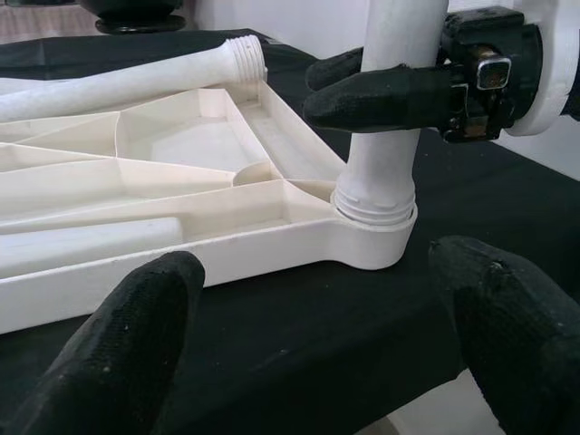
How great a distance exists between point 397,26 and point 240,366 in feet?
0.593

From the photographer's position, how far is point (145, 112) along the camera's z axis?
377mm

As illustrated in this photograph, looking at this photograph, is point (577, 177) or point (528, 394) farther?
point (577, 177)

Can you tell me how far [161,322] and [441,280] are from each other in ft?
0.219

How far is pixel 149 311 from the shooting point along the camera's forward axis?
0.233 ft

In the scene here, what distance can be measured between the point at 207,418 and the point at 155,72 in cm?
34.9

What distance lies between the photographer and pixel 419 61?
166mm

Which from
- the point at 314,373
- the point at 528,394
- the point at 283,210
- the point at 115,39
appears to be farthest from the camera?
the point at 115,39

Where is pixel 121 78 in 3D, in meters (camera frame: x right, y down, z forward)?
(-0.179, -0.146, 0.378)

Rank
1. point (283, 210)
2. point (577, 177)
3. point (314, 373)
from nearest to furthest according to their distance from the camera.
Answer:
1. point (314, 373)
2. point (283, 210)
3. point (577, 177)

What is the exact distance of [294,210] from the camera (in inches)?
9.99

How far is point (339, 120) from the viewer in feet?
0.539

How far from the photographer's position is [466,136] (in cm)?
16.9

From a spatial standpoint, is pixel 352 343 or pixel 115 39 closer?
pixel 352 343

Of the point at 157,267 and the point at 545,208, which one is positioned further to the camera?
the point at 545,208

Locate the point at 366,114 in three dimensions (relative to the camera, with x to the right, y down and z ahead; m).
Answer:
(0.033, -0.046, 0.161)

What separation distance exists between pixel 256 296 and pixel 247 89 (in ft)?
0.975

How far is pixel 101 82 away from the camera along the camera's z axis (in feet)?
1.221

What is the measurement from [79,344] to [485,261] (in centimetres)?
8.0

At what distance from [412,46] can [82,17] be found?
1389 millimetres

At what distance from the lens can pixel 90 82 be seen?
1.211ft

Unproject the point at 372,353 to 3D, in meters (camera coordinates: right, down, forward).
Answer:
(0.046, 0.079, 0.211)

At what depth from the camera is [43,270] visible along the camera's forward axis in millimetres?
200
